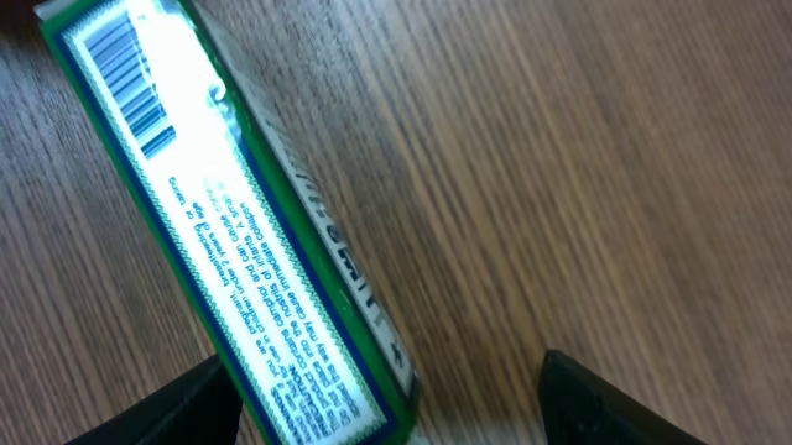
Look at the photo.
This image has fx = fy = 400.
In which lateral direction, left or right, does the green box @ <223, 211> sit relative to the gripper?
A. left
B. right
A.
